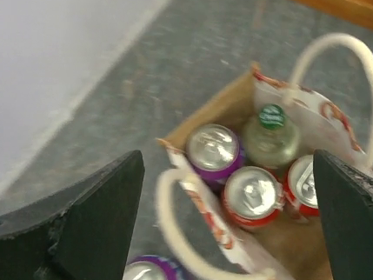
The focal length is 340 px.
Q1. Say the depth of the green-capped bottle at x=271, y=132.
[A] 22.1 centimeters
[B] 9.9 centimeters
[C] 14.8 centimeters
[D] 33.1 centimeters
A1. [D]

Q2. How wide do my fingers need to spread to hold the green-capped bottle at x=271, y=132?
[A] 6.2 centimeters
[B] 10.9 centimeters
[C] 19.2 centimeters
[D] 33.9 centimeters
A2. [A]

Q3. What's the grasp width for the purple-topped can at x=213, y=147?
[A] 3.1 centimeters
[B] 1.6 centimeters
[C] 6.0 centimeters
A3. [C]

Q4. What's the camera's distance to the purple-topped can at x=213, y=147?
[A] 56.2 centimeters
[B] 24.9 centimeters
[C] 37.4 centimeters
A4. [C]

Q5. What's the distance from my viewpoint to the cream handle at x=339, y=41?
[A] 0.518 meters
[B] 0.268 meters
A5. [B]

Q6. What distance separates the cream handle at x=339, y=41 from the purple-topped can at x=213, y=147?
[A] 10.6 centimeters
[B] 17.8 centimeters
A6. [B]

